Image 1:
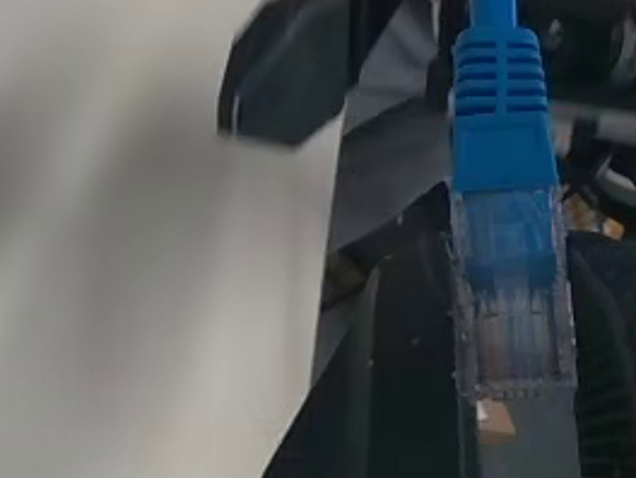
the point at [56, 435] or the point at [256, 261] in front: The point at [56, 435]
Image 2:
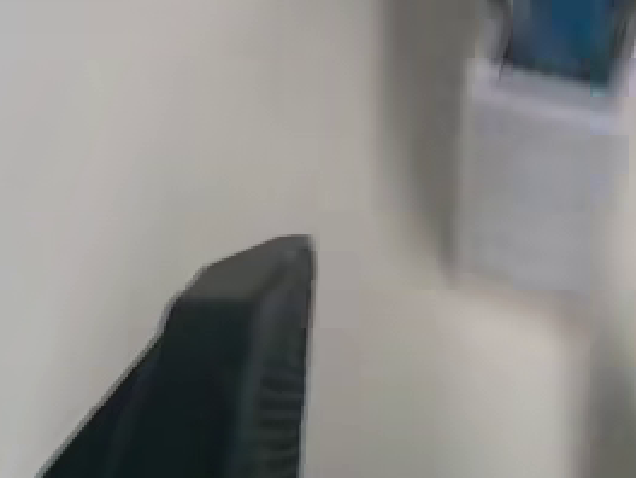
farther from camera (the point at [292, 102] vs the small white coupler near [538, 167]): The point at [292, 102]
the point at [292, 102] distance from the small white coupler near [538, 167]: 5.2 centimetres
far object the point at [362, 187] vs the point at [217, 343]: The point at [362, 187]
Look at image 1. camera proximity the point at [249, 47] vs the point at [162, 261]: The point at [249, 47]
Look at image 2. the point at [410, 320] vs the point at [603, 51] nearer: The point at [603, 51]
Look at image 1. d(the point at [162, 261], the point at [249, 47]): 15.5 centimetres
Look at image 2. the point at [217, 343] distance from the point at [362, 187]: 7.0 centimetres
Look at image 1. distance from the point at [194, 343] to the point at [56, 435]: 6.9 centimetres
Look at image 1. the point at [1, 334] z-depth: 25.4 centimetres
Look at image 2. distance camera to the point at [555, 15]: 10.7 centimetres
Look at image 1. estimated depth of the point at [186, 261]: 33.2 centimetres
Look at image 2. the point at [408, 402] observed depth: 12.3 centimetres
